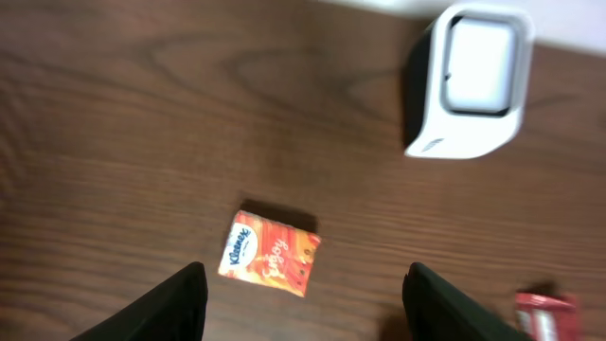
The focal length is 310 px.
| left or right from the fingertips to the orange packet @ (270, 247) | left |
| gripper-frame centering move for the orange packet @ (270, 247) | left 28 mm and down 93 mm |
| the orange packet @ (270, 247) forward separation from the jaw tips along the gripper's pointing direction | 126 mm |
